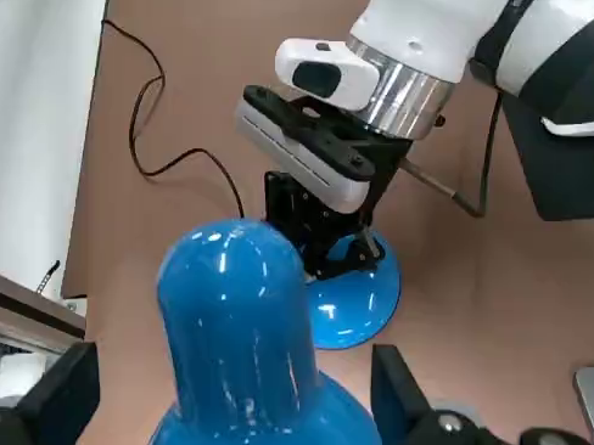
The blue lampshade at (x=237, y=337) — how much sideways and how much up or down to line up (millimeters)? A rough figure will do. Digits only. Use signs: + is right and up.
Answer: (1, 8)
